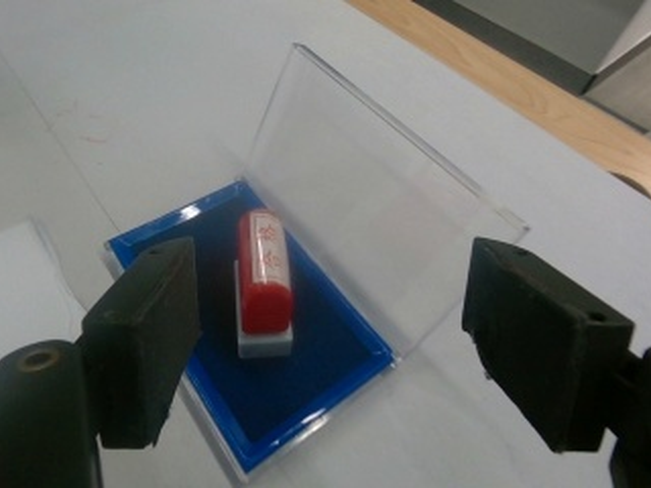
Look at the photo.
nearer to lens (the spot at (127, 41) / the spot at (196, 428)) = the spot at (196, 428)
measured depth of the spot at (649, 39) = 175.8 cm
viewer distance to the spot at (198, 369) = 19.0 cm
